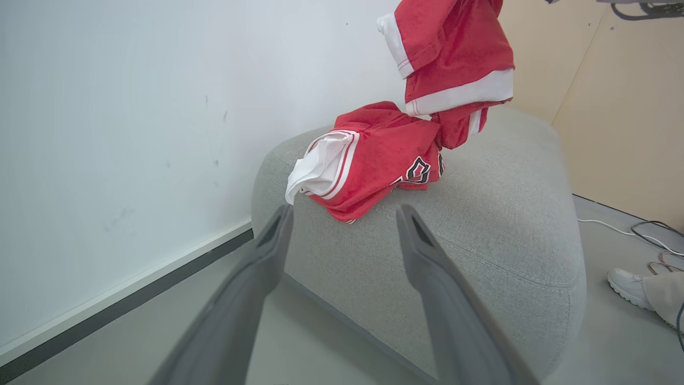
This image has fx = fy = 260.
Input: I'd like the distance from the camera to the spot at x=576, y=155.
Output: 120.9 centimetres
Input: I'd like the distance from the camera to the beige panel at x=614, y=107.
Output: 106.4 centimetres
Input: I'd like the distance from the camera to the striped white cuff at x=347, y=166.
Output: 35.7 centimetres
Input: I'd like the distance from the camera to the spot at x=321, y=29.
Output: 61.7 centimetres
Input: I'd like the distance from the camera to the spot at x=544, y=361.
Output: 30.2 centimetres
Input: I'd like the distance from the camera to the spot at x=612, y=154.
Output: 113.2 centimetres
